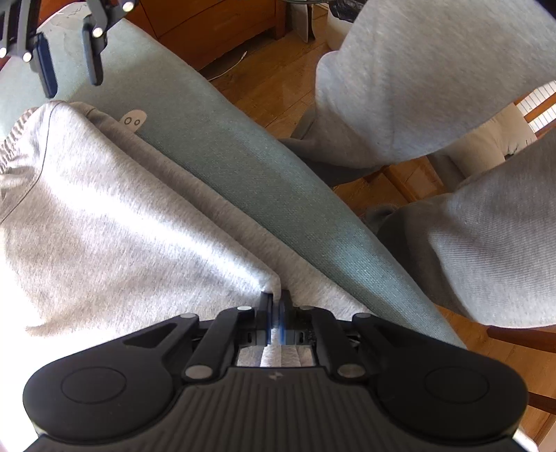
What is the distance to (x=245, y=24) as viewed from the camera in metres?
0.687

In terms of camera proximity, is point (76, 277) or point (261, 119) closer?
point (76, 277)

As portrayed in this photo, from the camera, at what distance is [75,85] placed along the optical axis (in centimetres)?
17.7

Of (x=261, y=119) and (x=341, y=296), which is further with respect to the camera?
(x=261, y=119)

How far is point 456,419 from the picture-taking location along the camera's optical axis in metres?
0.034

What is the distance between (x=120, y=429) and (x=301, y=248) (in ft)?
0.442

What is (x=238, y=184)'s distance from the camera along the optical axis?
0.161 meters

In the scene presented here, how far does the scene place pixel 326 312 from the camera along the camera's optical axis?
101mm

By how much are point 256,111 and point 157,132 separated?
29.94 inches

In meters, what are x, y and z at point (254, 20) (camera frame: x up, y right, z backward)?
(0.761, -0.070, -0.690)

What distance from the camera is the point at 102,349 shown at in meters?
0.059

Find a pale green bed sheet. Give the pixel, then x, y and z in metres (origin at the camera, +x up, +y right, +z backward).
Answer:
(243, 153), at (0.053, -0.020, -0.164)

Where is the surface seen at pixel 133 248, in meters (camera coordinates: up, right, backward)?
(-0.009, -0.086, -0.142)

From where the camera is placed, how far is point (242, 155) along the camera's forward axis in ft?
0.536

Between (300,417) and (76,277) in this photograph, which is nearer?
(300,417)

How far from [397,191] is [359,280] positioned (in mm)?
860

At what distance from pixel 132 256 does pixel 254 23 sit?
955 millimetres

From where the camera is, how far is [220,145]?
16.4cm
